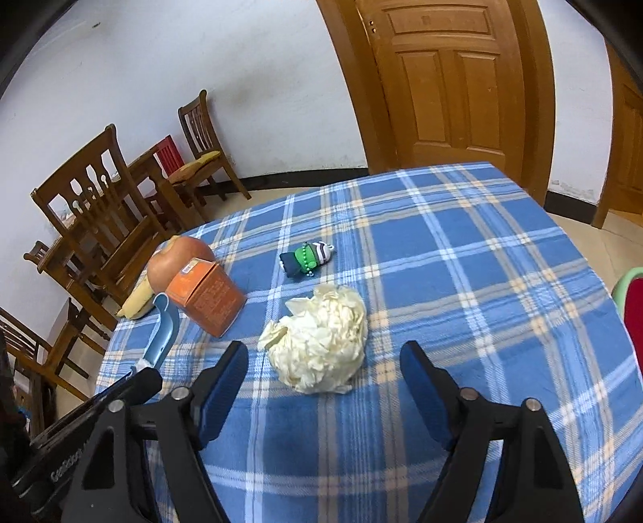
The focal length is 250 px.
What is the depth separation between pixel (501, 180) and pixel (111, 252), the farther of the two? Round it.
Roughly 46 centimeters.
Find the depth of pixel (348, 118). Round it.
The camera is 105 centimeters from pixel (348, 118).
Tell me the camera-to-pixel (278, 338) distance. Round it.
The camera is 13 centimeters from pixel (278, 338).
